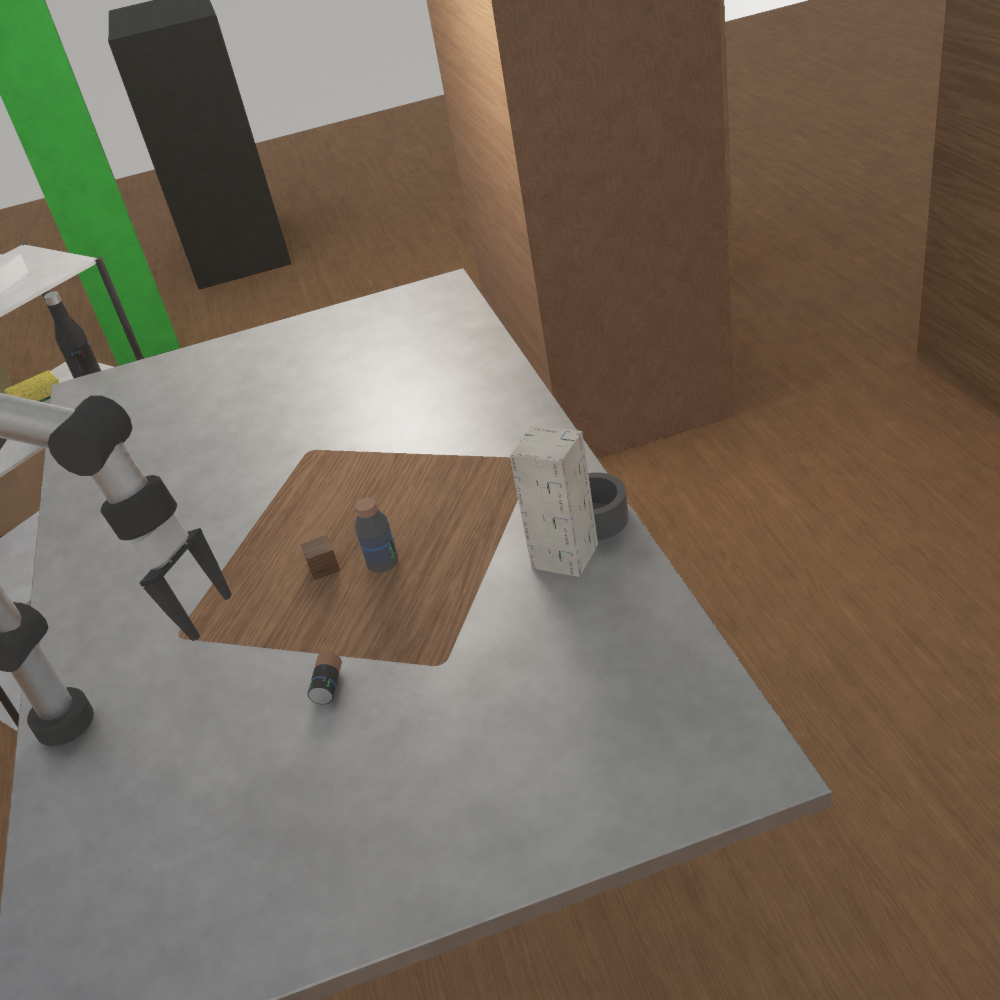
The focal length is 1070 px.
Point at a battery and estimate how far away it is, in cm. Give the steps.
Position in the image: (324, 678)
Edge pixels: (318, 703), (331, 652)
Size in the image = sqrt((331 - 318)^2 + (703 - 652)^2) = 53 px
Real size ≈ 6.8 cm
Depth = focal length * real size / size in the image = 1070 * 6.8 / 53 = 137.3 cm
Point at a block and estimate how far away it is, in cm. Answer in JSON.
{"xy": [320, 557], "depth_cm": 153.6}
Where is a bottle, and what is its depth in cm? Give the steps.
Position in the image: (375, 536)
Edge pixels: (363, 498), (385, 571)
Size in the image = sqrt((385 - 363)^2 + (571 - 498)^2) = 76 px
Real size ≈ 11.5 cm
Depth = focal length * real size / size in the image = 1070 * 11.5 / 76 = 161.9 cm
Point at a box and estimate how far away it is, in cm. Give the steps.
Position in the image: (555, 499)
Edge pixels: (543, 426), (564, 573)
Size in the image = sqrt((564 - 543)^2 + (573 - 426)^2) = 148 px
Real size ≈ 20.9 cm
Depth = focal length * real size / size in the image = 1070 * 20.9 / 148 = 151.1 cm
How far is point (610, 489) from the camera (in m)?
1.56
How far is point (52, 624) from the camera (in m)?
1.57
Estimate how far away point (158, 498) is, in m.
1.10
